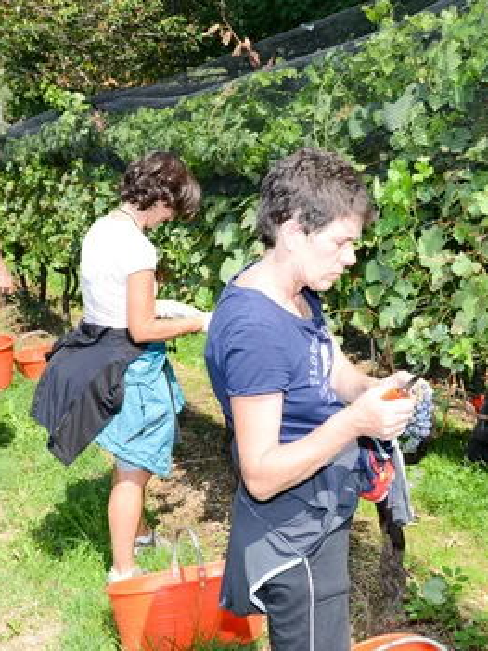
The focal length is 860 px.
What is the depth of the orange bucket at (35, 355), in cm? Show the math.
Edges: (44, 330), (24, 377)
Actual size ≈ 37.4 cm
Size in pixels = sqrt((44 - 24)^2 + (377 - 330)^2) = 51 px
Distance = focal length * actual size / size in pixels = 860 * 37.4 / 51 = 630.7 cm
